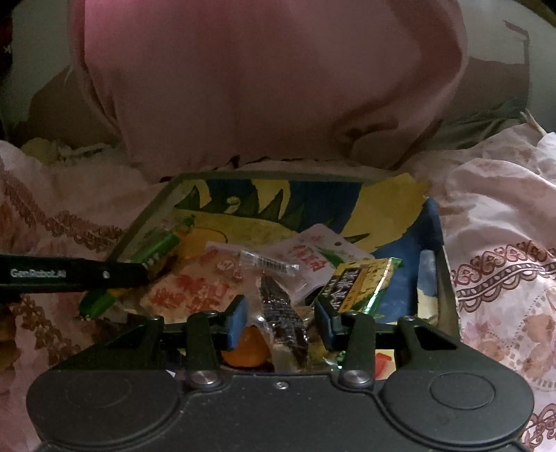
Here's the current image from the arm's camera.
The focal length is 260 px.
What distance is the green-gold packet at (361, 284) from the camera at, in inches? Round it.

7 in

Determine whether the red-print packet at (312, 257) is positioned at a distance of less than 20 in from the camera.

yes

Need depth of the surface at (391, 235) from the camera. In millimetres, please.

285 mm

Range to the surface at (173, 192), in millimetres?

371 mm

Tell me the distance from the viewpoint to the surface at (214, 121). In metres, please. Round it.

0.53 m

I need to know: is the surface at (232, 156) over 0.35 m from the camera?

yes

